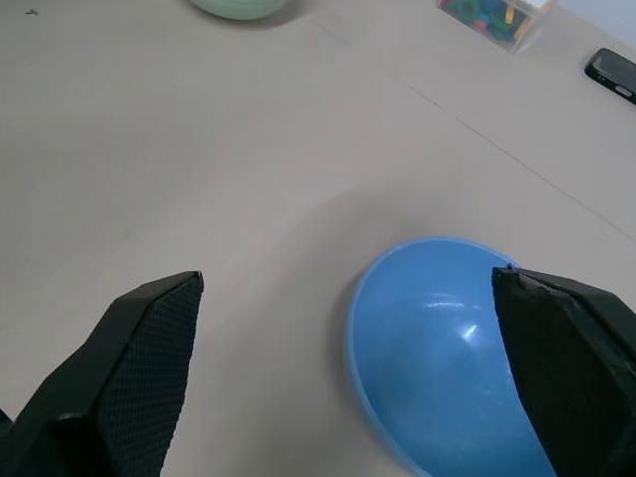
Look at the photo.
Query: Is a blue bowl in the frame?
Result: Yes
